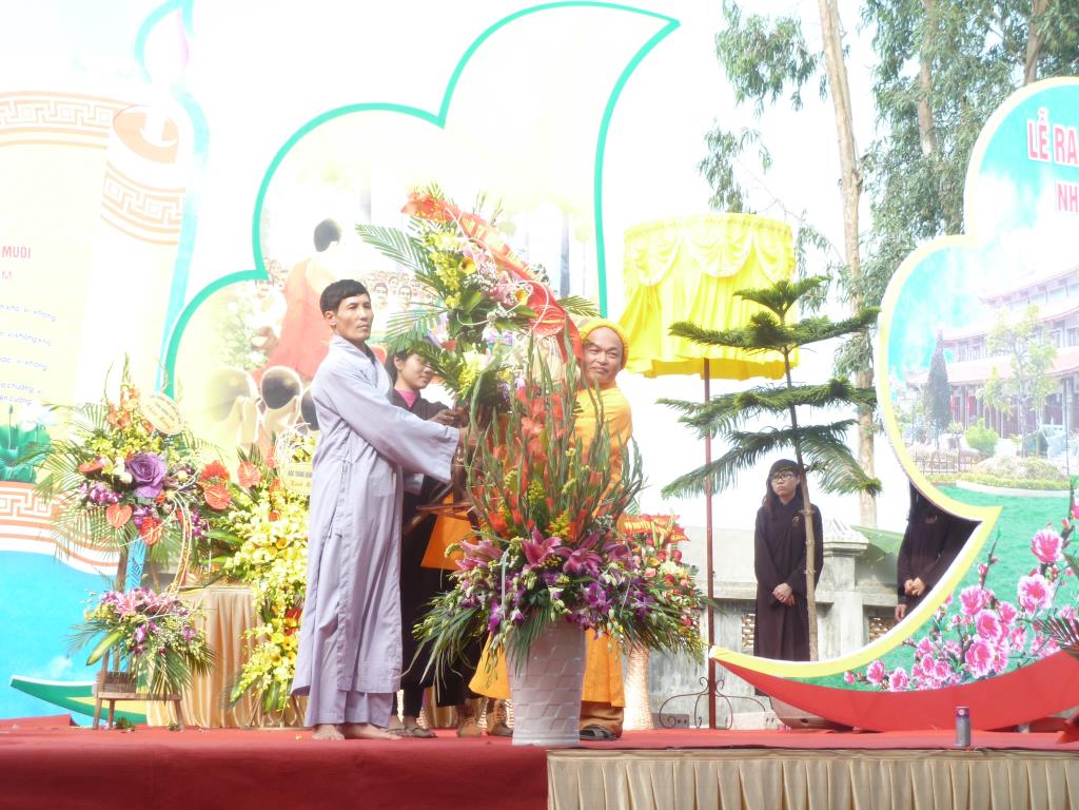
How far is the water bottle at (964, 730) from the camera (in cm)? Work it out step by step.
Endpoints: (962, 706), (963, 749)
Actual size ≈ 13.7 cm
Size in pixels = √((963 − 962)² + (749 − 706)²) = 43 px
Focal length ≈ 2080 px
Distance = focal length × actual size ÷ size in pixels = 2080 × 13.7 ÷ 43 = 662.7 cm
